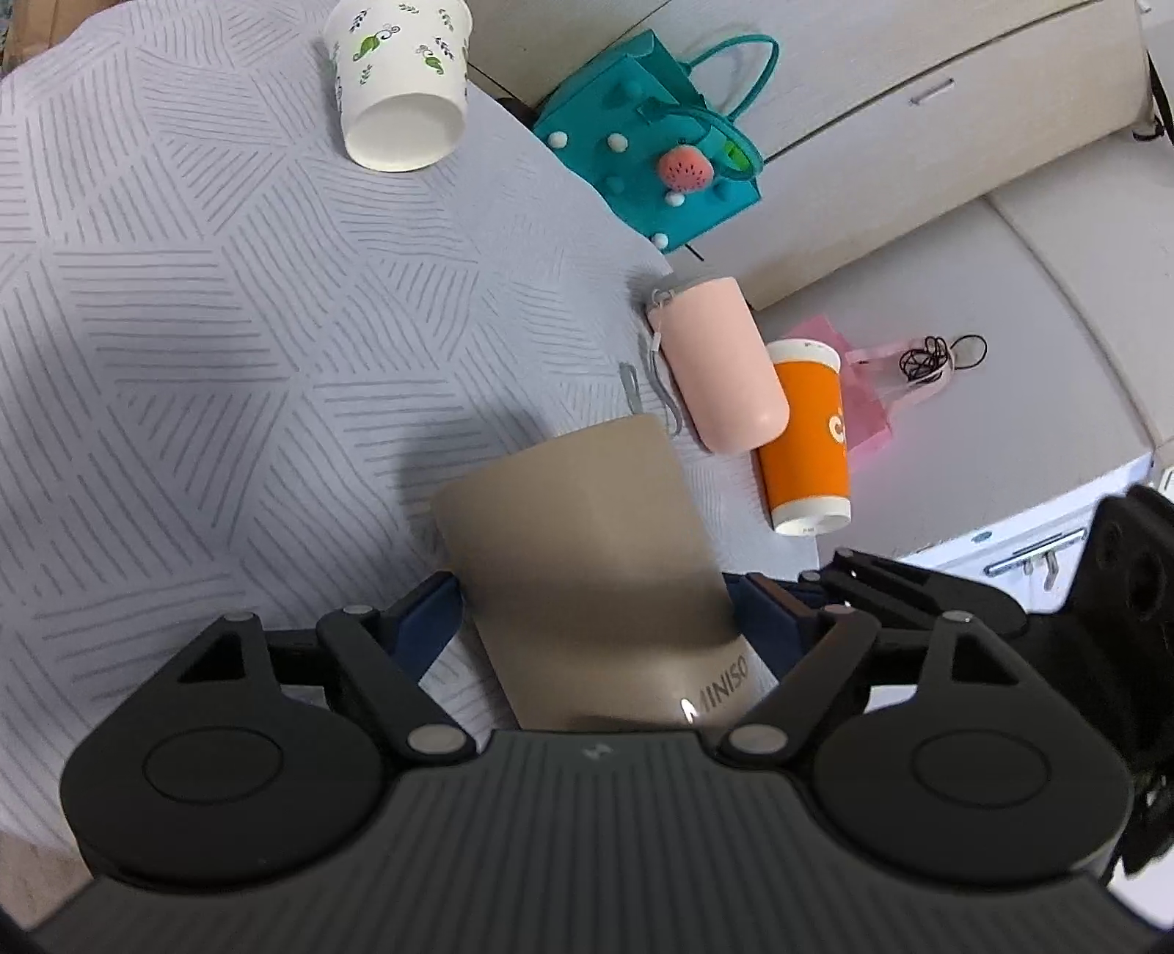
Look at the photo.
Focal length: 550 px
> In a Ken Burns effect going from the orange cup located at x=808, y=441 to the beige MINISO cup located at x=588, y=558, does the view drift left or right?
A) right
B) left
B)
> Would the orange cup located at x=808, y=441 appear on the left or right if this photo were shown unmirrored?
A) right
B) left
A)
